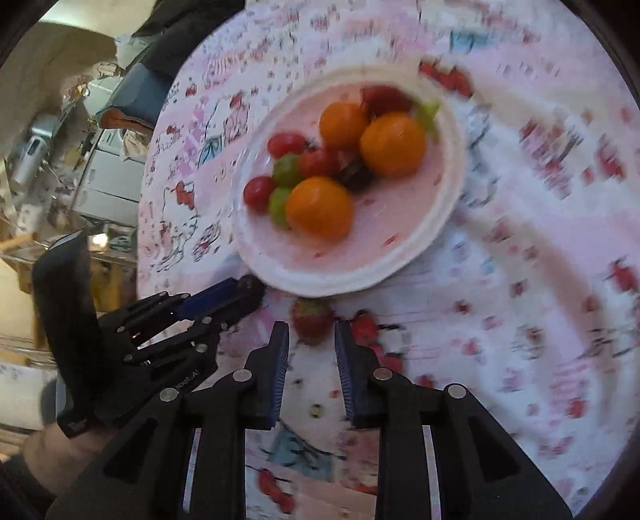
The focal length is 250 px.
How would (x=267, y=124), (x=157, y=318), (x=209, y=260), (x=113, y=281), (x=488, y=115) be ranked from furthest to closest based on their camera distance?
(x=113, y=281)
(x=209, y=260)
(x=267, y=124)
(x=157, y=318)
(x=488, y=115)

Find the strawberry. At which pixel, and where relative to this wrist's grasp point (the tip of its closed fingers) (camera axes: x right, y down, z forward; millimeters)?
[311, 320], offset (0, -1, 29)

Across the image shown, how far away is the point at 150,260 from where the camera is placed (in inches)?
13.56

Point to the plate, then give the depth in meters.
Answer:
[400, 220], 0.146 meters

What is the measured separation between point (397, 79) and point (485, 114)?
72 mm

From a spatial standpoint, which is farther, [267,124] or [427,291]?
[267,124]

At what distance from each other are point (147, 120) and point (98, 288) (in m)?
1.62

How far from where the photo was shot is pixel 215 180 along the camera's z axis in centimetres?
26.8

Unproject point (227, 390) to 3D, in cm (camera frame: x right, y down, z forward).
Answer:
(-2.8, 4.2, 7.2)

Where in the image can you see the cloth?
[540, 248]

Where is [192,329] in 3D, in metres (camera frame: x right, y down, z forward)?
(-0.073, 0.039, 0.138)

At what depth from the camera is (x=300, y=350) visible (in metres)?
0.17

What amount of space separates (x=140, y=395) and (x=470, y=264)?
188mm

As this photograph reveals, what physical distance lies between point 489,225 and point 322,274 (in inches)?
4.18

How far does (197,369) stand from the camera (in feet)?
0.39

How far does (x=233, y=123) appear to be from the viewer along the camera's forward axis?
252 mm

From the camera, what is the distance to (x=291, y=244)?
7.60 inches

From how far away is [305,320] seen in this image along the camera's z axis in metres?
0.16

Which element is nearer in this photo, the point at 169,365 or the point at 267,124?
the point at 169,365

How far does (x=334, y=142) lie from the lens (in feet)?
0.53
